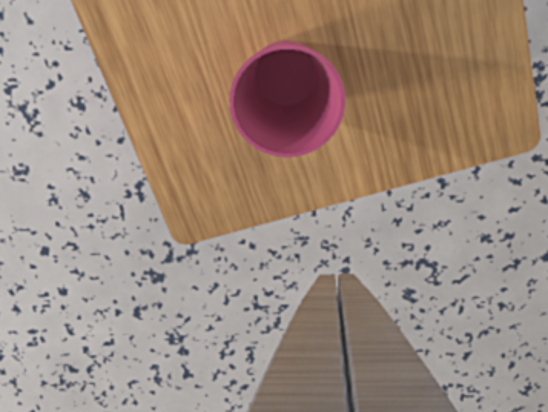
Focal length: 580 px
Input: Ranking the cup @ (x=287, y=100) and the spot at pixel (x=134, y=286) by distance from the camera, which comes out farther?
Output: spot at pixel (x=134, y=286)
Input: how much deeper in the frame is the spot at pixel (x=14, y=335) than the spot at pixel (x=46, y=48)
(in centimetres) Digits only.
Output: 12.8
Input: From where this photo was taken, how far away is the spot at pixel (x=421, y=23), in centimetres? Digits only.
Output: 46.4
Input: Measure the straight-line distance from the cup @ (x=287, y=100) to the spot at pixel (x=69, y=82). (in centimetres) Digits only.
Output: 18.5
